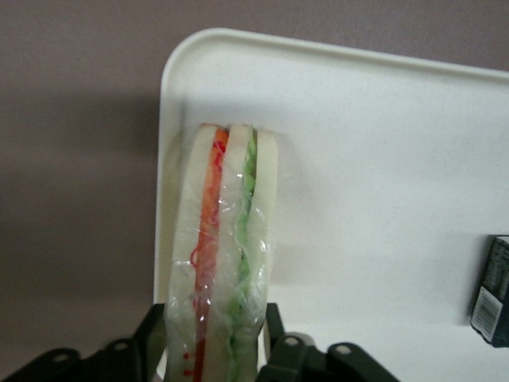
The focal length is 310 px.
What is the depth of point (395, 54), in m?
0.191
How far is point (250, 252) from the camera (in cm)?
14.0
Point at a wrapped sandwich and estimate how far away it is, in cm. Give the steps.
Pixel: (227, 247)
Edge pixels: (173, 249), (271, 260)
Span in the image = sqrt((271 - 173)**2 + (260 - 249)**2) = 99 px
Physical span ~ 4.5 cm
Distance = focal length * physical span / span in the image = 310 * 4.5 / 99 = 14.1 cm
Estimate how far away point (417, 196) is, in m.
0.219
